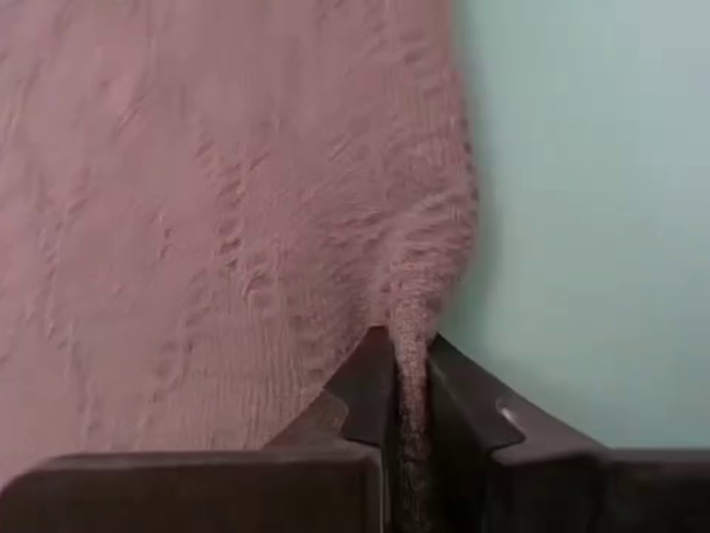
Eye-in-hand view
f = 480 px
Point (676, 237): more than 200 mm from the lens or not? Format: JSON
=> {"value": false}
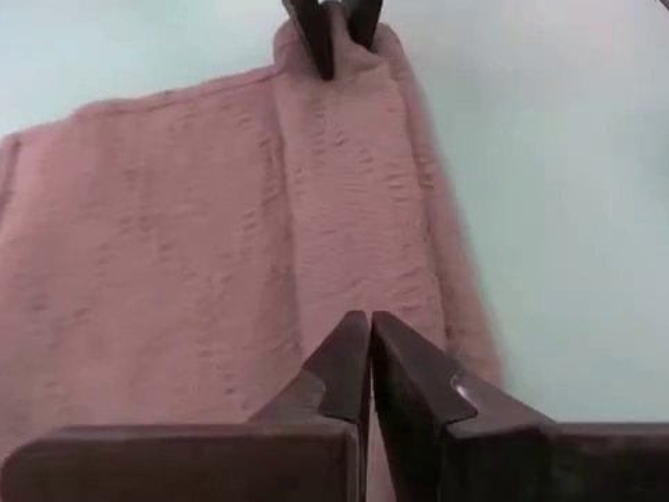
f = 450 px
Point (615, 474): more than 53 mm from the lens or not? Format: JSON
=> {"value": false}
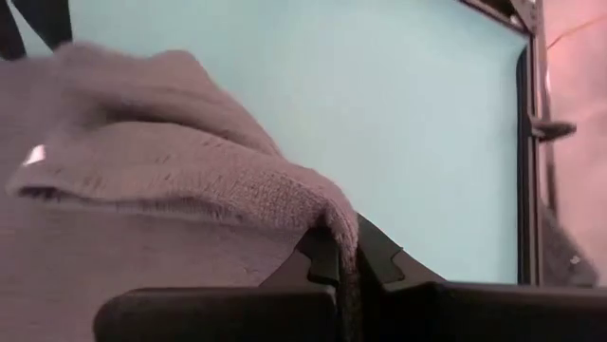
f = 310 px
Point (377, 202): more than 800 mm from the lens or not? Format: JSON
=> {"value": false}
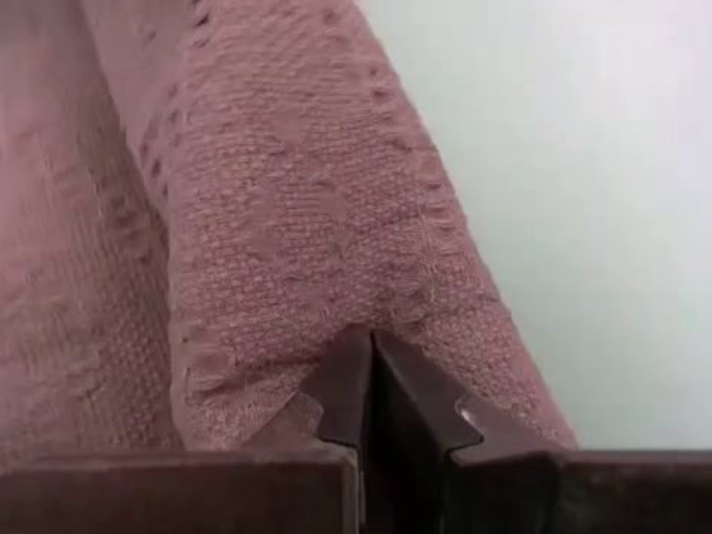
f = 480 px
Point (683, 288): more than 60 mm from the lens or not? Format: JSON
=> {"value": true}
